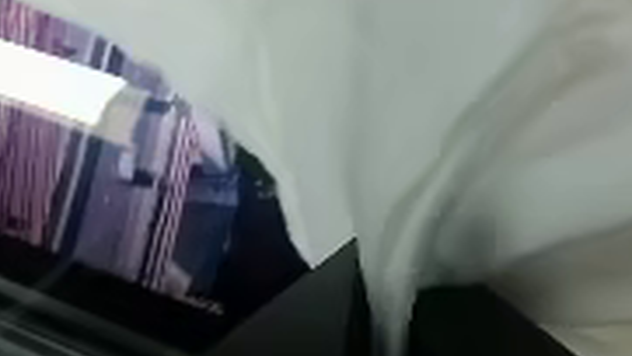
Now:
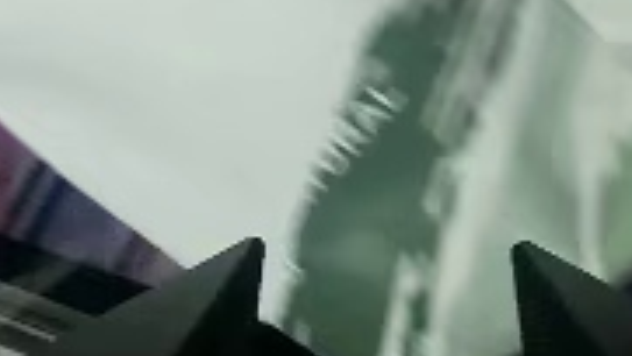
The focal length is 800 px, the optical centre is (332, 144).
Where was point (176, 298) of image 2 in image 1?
on the gripper
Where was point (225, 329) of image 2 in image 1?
on the gripper
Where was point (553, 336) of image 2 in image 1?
on the gripper
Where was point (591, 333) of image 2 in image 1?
on the gripper
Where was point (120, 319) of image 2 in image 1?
on the gripper
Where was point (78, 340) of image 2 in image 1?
on the gripper
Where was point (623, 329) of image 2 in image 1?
on the gripper
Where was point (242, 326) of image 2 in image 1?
on the gripper
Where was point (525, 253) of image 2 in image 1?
on the gripper
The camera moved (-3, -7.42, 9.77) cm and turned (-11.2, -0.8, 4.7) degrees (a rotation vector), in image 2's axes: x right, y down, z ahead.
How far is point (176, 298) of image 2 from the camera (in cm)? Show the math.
In image 1: it moves with the camera, so can't triangulate
Depth by eye ~ 13.0 cm
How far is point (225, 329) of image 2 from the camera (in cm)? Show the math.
In image 1: it moves with the camera, so can't triangulate
Depth by eye ~ 14.0 cm
